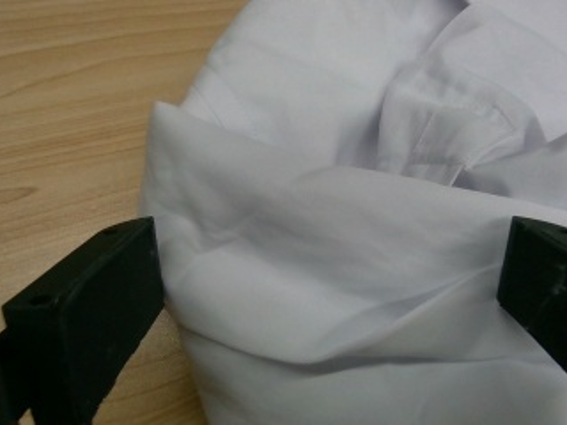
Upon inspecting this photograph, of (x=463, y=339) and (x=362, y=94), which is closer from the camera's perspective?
(x=463, y=339)

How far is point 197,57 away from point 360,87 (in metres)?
0.079

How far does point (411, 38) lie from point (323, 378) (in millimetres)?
141

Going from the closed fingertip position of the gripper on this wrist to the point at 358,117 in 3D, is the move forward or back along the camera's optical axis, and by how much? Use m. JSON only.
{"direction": "forward", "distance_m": 0.024}

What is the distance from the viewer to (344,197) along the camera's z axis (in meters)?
0.081

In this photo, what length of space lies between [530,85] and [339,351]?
0.144 metres

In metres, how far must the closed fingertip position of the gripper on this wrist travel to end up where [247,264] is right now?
0.035

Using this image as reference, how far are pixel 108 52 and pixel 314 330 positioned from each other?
159mm

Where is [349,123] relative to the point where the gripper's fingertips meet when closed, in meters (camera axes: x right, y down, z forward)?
(0.010, -0.038, 0.019)

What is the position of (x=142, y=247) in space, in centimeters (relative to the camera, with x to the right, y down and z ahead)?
(-3.0, 0.7, 8.3)

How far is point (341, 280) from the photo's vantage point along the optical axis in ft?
0.269

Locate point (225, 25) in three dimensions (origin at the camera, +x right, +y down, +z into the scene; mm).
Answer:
(-28, -90, 185)

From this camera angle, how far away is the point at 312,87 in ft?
0.445

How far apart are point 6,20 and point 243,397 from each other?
0.196 meters

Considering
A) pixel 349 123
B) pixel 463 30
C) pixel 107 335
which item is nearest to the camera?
pixel 107 335

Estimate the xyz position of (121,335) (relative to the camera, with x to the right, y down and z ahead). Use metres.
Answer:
(-0.032, 0.024, 0.075)

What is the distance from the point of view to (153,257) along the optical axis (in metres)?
0.088

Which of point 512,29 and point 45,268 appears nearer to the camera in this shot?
point 45,268

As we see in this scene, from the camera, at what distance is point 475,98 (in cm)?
12.6

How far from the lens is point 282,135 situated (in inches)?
4.53

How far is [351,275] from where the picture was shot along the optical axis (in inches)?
3.21

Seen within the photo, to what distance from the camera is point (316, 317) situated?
0.262 feet

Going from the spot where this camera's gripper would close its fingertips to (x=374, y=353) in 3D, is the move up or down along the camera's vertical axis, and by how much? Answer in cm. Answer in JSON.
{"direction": "down", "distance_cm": 2.1}

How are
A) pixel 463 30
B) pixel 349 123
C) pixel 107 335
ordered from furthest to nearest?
pixel 463 30, pixel 349 123, pixel 107 335

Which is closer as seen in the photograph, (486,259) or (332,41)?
(486,259)

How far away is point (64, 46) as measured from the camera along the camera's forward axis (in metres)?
0.172

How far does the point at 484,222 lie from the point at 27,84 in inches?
7.09
